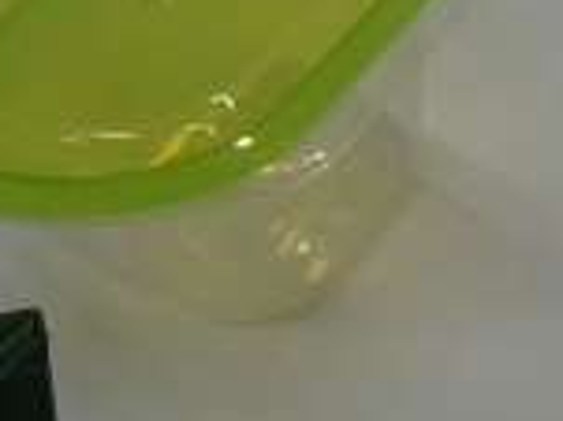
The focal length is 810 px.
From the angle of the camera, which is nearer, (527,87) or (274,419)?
(274,419)

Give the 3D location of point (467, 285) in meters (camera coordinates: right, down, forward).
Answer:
(0.039, 0.016, 0.167)

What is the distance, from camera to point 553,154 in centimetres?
18.0

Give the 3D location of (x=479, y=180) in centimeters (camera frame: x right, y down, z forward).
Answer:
(4.5, -0.7, 18.2)

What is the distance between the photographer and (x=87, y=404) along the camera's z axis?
0.592 feet

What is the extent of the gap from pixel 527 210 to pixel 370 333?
1.72 inches

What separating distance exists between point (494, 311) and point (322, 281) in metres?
0.039

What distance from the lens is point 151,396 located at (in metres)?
0.176

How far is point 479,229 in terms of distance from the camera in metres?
0.174

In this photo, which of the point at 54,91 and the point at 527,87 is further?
the point at 527,87

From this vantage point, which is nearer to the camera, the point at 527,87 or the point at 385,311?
the point at 385,311

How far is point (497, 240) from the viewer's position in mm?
171

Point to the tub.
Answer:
[158, 50]

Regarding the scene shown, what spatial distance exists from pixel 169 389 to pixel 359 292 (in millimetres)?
46

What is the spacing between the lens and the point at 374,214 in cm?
18.6

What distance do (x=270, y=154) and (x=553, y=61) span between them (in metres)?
0.109

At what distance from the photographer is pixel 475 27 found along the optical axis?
213mm

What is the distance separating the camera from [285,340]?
174 millimetres
